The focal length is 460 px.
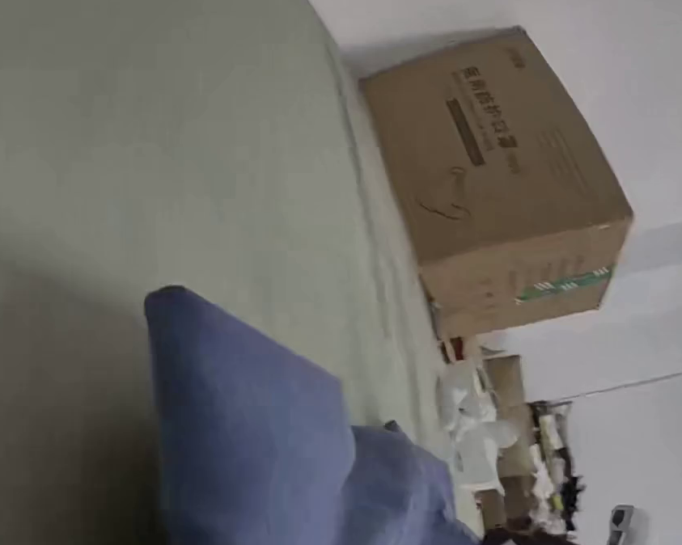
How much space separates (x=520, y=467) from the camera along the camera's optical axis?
1746 mm

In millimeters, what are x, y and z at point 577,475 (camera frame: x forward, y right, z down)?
(2833, 1747, 1276)

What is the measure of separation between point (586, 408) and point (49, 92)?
3561mm

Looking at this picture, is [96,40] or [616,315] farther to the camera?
[616,315]

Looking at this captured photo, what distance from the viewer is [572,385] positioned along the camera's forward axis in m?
2.893

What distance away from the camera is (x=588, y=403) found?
3.003 metres

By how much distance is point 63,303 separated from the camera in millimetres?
112

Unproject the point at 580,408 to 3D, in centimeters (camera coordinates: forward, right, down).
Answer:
(301.4, 177.0, 84.7)

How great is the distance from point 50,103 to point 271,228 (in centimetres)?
15.5

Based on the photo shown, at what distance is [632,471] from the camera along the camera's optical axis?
2.696 m

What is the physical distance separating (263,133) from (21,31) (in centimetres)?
19.9

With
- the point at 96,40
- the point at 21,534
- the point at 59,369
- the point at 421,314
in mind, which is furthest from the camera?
the point at 421,314

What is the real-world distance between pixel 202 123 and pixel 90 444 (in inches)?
7.17

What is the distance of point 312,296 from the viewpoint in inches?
11.89

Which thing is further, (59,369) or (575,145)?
(575,145)

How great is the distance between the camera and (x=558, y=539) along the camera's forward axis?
303mm

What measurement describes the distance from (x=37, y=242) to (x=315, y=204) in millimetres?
280

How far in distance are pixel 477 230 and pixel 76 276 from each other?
0.926 m

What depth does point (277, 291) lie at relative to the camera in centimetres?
25.1

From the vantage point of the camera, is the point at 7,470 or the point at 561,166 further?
the point at 561,166

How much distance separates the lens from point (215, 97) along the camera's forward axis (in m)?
0.265

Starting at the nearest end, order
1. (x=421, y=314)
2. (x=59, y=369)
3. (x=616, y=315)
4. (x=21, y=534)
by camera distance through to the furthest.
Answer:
1. (x=21, y=534)
2. (x=59, y=369)
3. (x=421, y=314)
4. (x=616, y=315)

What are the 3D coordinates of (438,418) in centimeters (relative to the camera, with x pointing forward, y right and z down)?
(72.2, 16.4, 22.8)
